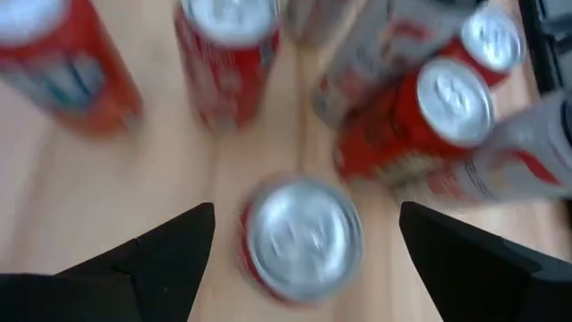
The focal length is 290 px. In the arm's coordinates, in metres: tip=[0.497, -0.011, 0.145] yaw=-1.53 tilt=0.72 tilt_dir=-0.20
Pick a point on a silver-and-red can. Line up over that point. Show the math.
Silver-and-red can: at (519, 168)
Spot straight below the gripper: (291, 224)
Offset right in the picture ≈ 0.131 m
Offset up in the picture ≈ 0.034 m
Picture right, in the arm's axes = (cos(yaw), sin(yaw)) = (cos(-1.53), sin(-1.53)) = (0.041, -0.999)
Picture up, in the arm's axes = (-sin(yaw), cos(yaw)) = (0.999, 0.041)
Move = offset right · picture right + offset up · picture up = 0.131 · (0.041, -0.999) + 0.034 · (0.999, 0.041) = (0.039, -0.129) m
Target = tip + move = (0.497, -0.011) + (0.039, -0.129) = (0.536, -0.140) m
Length of the move = √(0.039² + (-0.129)²) = 0.135 m
Lined up to begin with (within 0.02 m)? 0.135 ≥ 0.02, so no
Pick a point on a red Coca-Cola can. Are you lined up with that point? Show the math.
Red Coca-Cola can: at (425, 121)
Spot straight below the gripper: (291, 224)
Offset right in the picture ≈ 0.079 m
Offset up in the picture ≈ 0.061 m
Picture right, in the arm's axes = (cos(yaw), sin(yaw)) = (cos(-1.53), sin(-1.53)) = (0.041, -0.999)
Picture up, in the arm's axes = (-sin(yaw), cos(yaw)) = (0.999, 0.041)
Move = offset right · picture right + offset up · picture up = 0.079 · (0.041, -0.999) + 0.061 · (0.999, 0.041) = (0.064, -0.076) m
Target = tip + move = (0.497, -0.011) + (0.064, -0.076) = (0.561, -0.087) m
Length of the move = √(0.064² + (-0.076)²) = 0.099 m
Lined up (within 0.02 m)? 0.099 ≥ 0.02, so no
